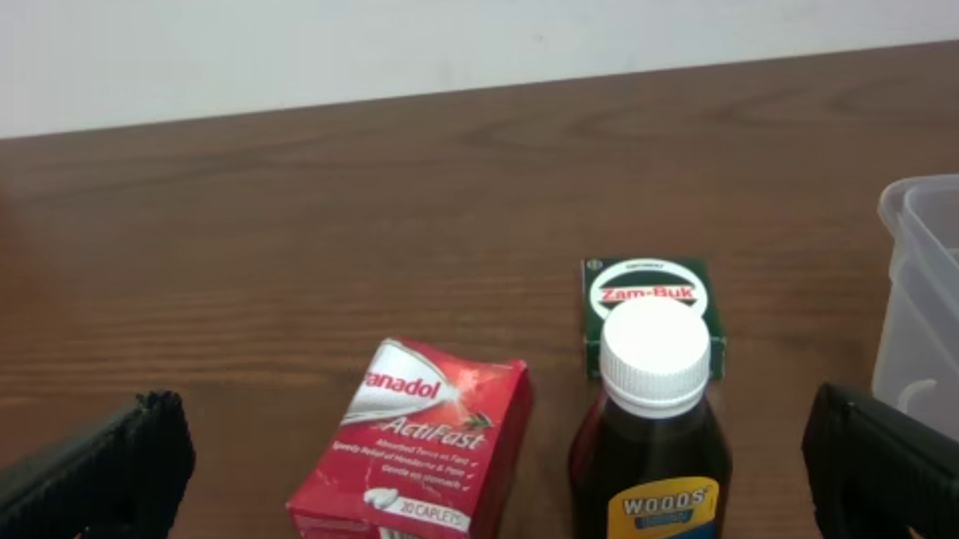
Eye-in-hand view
Operator: What's the range from the camera to the white cap? Reply in plain English.
Robot: Its depth is about 18.3cm.
Operator: What's the range from the camera to the red Panadol box at (403,489)? Reply in plain English.
Robot: Its depth is about 23.4cm.
Operator: What's the range from the camera to the green Zam-Buk box at (621,279)? Reply in plain English.
Robot: Its depth is about 32.9cm.
Operator: Hey, how wide's the white cap? Reply in plain English.
Robot: roughly 2.9cm
